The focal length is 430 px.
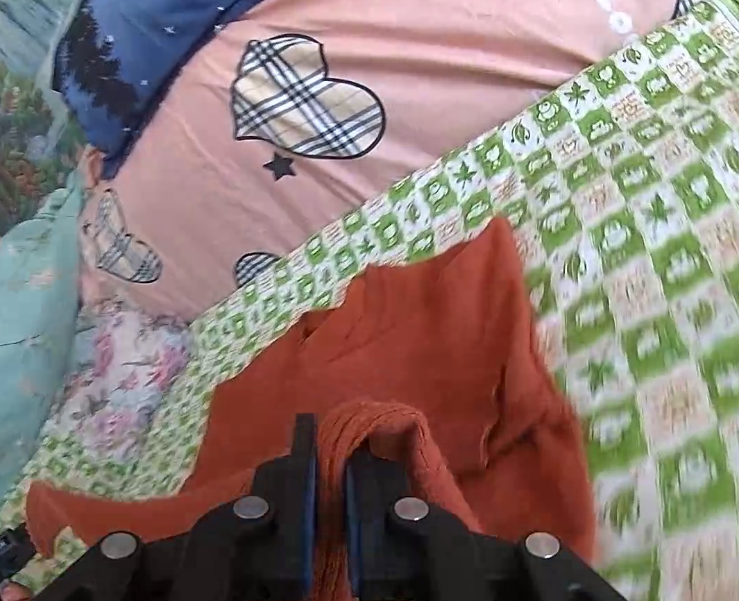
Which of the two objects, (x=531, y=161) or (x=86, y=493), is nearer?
(x=531, y=161)

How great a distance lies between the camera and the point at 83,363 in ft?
2.53

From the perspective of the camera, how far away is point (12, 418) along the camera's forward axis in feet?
1.90

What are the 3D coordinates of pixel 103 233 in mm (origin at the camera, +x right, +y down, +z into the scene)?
(-525, -140, 727)

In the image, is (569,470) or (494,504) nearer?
(569,470)

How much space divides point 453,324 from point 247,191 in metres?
0.38

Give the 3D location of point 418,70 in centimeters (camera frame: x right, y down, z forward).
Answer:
(6.1, -26.1, 43.6)

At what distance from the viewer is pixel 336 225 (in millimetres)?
580

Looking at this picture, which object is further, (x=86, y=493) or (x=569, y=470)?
(x=86, y=493)

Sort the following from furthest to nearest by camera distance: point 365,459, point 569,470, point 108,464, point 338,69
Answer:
1. point 108,464
2. point 338,69
3. point 569,470
4. point 365,459

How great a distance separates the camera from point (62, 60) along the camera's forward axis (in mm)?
532

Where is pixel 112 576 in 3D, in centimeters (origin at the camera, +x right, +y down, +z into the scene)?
(-4.2, 4.6, 5.1)

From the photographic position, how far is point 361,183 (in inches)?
21.42

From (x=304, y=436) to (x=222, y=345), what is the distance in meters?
0.67

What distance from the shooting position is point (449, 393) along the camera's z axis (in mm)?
324

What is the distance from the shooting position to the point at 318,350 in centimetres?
47.2

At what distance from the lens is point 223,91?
1.607 feet

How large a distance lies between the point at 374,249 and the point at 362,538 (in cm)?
48.2

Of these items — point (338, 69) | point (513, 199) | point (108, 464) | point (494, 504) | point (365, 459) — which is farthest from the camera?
point (108, 464)

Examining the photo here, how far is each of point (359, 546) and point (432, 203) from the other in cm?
45.1

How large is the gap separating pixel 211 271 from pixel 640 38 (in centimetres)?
74.1

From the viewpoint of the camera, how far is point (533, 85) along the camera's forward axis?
41.7 cm

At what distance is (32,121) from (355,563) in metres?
1.31
